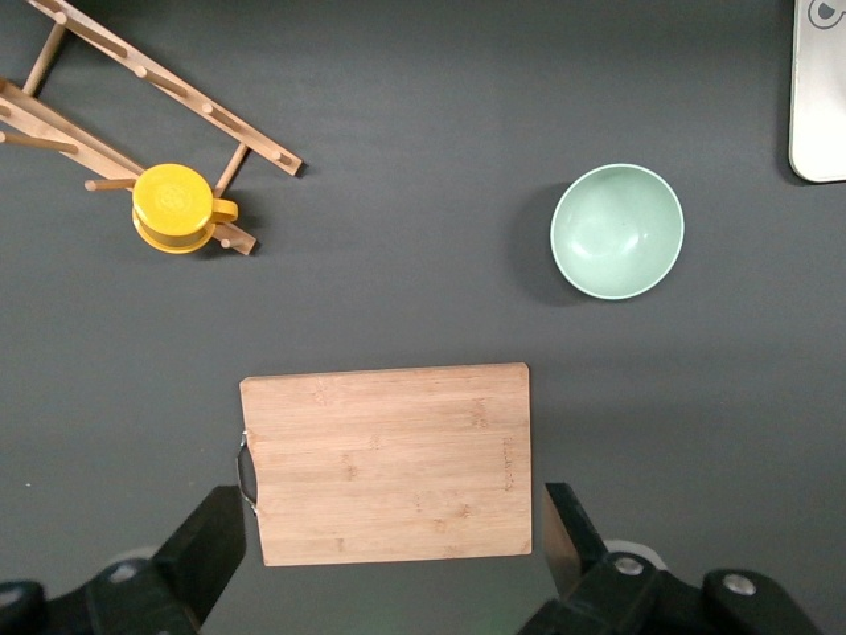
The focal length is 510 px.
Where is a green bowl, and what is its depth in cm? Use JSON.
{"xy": [616, 229], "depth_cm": 55.5}
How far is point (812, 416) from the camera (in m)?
0.605
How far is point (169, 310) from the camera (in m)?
0.585
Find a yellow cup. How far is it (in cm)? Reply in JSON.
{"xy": [173, 207], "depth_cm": 45.9}
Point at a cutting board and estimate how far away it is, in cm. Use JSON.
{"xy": [391, 463], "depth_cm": 60.3}
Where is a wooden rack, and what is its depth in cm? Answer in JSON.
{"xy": [168, 85], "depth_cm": 46.0}
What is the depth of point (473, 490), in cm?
60.9
